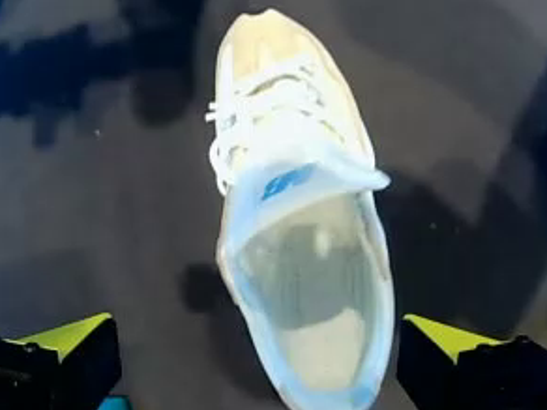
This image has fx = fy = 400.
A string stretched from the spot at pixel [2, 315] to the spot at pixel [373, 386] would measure 37 centimetres.
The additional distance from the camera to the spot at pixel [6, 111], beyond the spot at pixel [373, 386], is 15 centimetres.
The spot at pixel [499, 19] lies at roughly 30 centimetres from the camera.
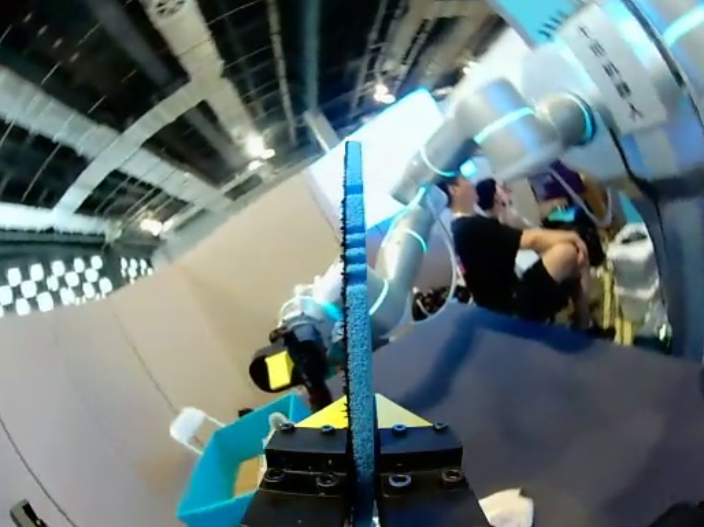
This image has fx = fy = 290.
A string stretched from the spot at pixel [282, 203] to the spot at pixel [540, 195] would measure 233 centimetres.
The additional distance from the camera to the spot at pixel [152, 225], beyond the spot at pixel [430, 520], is 627 centimetres.
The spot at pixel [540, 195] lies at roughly 223 centimetres from the camera.
